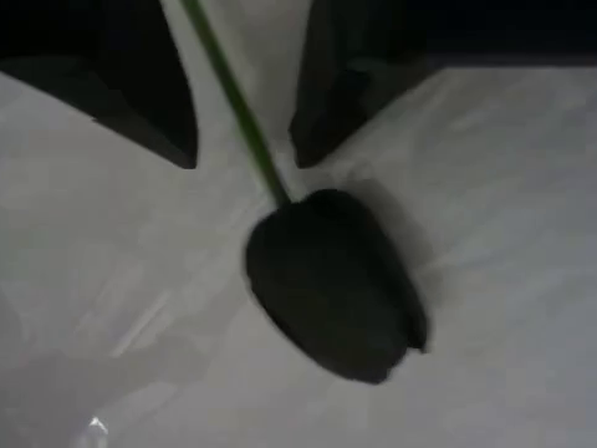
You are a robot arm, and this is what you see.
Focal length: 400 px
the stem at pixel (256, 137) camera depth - 106 millimeters
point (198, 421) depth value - 137 millimeters
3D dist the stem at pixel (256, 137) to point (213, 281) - 48 millimeters
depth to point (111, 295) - 144 millimeters
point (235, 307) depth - 123 millimeters
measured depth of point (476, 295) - 96 millimeters
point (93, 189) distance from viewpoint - 139 millimeters
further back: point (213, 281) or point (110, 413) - point (110, 413)
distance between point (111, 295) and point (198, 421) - 54 millimeters
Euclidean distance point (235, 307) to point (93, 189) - 67 millimeters
